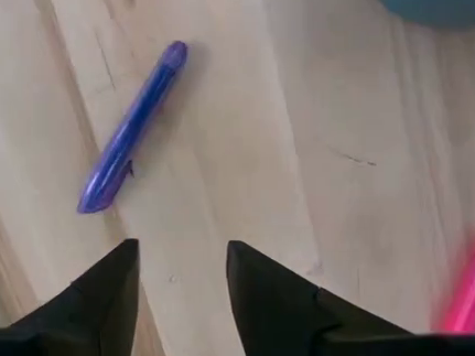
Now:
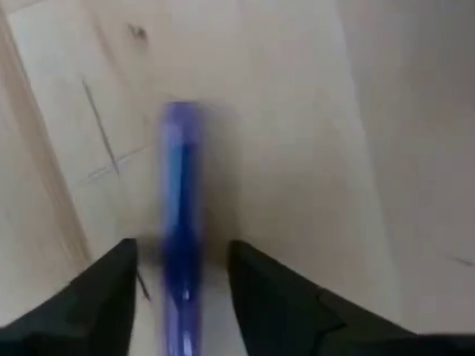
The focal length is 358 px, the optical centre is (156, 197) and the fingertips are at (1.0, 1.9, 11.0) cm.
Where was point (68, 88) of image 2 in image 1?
[84, 33]
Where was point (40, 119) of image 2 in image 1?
[67, 53]
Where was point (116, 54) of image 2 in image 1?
[115, 10]
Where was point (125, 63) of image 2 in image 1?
[120, 16]
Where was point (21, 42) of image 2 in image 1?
[56, 4]
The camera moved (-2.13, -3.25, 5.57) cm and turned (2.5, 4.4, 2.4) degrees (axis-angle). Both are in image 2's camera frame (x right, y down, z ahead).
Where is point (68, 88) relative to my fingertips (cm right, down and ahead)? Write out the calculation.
In image 1: (84, 33)
Lens distortion: small
Without the rotation = (84, 33) rotated by (-2.5, -4.4, -2.4) degrees = (50, 52)
Parallax in y = 52 - 88 = -36 px
Pixels from centre = 52 - 197 = -145 px
Depth = (focal length × move down - pixels from centre × move ahead) / parallax = (358 × (-3.25) - (-145) × 5.57) / (-36) = (-1163.5 - (-807.65)) / (-36) = -355.85 / (-36) = 9.9 cm
Right of the camera = (x - centre x) × depth / focal length = (68 - 156) × 9.9 / 358 = -2.4 cm
Down from the camera = (y - centre y) × depth / focal length = (88 - 197) × 9.9 / 358 = -3.0 cm
From the fingertips = (right, down, depth) - fingertips = (-2.4, -3.0, 9.9) - (1.0, 1.9, 11.0) = (-3.4, -4.9, -1.1) cm
Between the fingers? no
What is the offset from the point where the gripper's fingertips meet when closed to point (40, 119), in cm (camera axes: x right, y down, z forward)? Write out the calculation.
In image 1: (67, 53)
Lens distortion: small
Without the rotation = (67, 53) rotated by (-2.5, -4.4, -2.4) degrees = (33, 72)
Parallax in y = 72 - 119 = -47 px
Pixels from centre = 72 - 197 = -125 px
Depth = (focal length × move down - pixels from centre × move ahead) / parallax = (358 × (-3.25) - (-125) × 5.57) / (-47) = (-1163.5 - (-696.25)) / (-47) = -467.25 / (-47) = 9.9 cm
Right of the camera = (x - centre x) × depth / focal length = (40 - 156) × 9.9 / 358 = -3.2 cm
Down from the camera = (y - centre y) × depth / focal length = (119 - 197) × 9.9 / 358 = -2.2 cm
From the fingertips = (right, down, depth) - fingertips = (-3.2, -2.2, 9.9) - (1.0, 1.9, 11.0) = (-4.2, -4.1, -1.1) cm
Between the fingers? no
